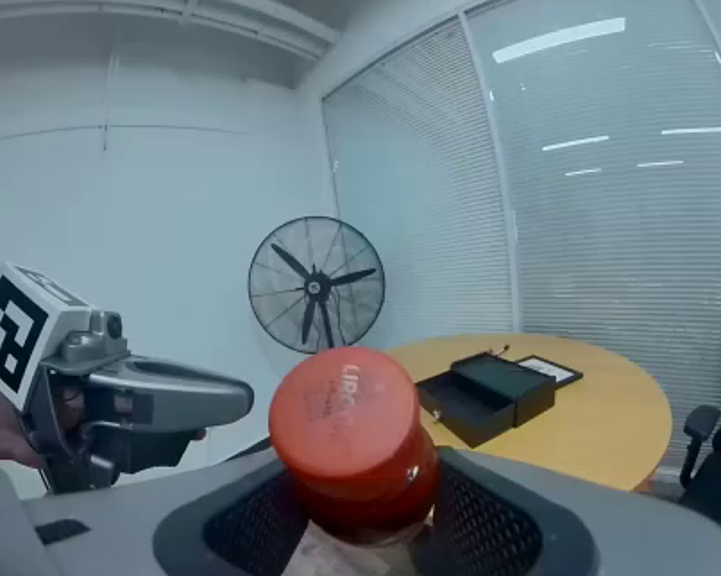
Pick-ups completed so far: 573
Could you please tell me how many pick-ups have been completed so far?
So far, 573 pick-ups have been completed.
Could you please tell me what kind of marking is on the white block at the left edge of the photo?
A black-and-white square marker pattern
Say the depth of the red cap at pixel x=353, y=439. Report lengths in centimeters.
5.5
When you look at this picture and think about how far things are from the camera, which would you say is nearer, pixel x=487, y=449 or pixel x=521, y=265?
pixel x=487, y=449
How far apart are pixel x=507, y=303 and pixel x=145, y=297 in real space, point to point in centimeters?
183.5
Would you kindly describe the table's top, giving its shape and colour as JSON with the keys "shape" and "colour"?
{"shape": "rounded", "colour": "light wood or yellowish tan"}
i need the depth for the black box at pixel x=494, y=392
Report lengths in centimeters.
54.2
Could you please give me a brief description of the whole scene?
A gripper in the foreground is holding a red, rounded object in an indoor room. Behind it are a table with a dark open box on it, a large black fan and glass panels with blinds. Another gripper-like device, held by a hand, is visible on the left.
